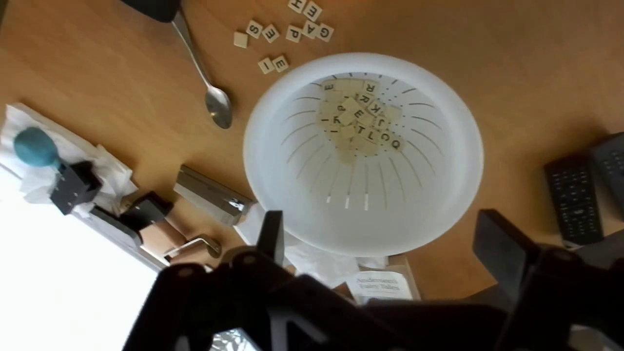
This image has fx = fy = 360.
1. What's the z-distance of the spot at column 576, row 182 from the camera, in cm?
Along the camera's viewing axis, the spot at column 576, row 182 is 50.1 centimetres out.
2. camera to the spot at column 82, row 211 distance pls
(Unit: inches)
The camera is separated from the spot at column 82, row 211 by 26.9 inches.
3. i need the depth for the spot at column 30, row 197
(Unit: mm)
The distance between the lens and the spot at column 30, row 197 is 681 millimetres.
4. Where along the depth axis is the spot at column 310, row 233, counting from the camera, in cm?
The depth of the spot at column 310, row 233 is 46.6 centimetres.
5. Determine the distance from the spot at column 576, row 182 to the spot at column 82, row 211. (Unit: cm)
Going straight from the spot at column 576, row 182 to the spot at column 82, row 211 covers 83.0 centimetres.
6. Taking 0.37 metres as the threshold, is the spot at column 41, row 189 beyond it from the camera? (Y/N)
Y
